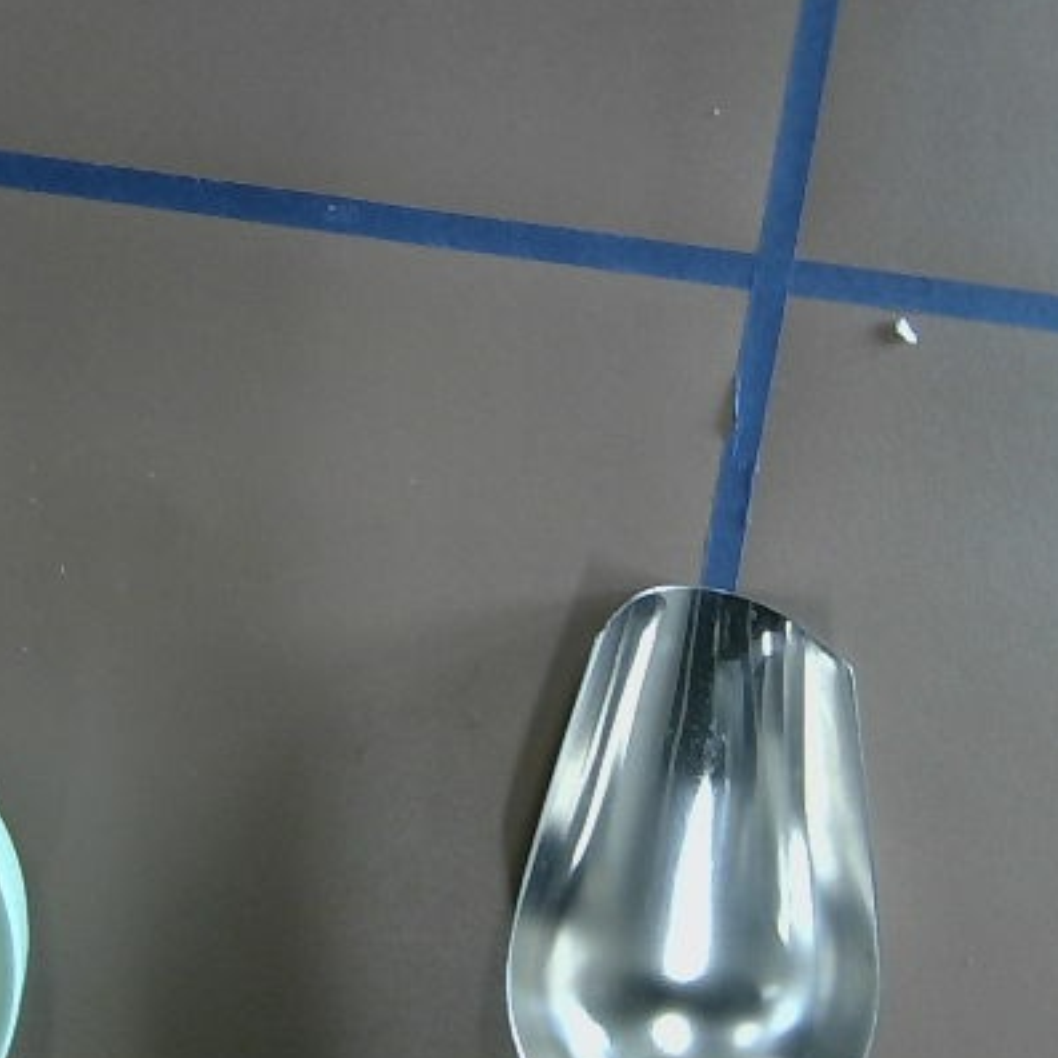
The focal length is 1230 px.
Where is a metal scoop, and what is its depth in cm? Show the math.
Pixel: (691, 899)
Edges: (526, 862), (872, 862)
Apparent span = 872 - 526 = 346 px
True span: about 9.4 cm
Distance = focal length * true span / apparent span = 1230 * 9.4 / 346 = 33.4 cm
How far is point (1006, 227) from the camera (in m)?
0.335
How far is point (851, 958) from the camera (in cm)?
32.6
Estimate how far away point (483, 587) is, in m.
0.348
